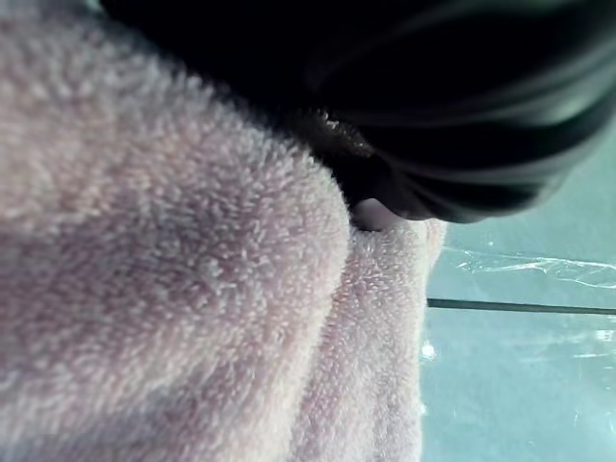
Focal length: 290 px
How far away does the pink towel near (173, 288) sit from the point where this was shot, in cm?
Looks like 7.8 cm.
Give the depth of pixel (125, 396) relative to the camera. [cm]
I'd estimate 7.2 cm.
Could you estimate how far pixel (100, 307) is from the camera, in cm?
Somewhere near 7.0 cm.
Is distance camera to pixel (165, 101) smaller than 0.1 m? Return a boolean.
true
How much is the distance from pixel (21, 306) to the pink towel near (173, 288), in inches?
Straight line: 1.2 in.
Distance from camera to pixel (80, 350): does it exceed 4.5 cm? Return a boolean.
true
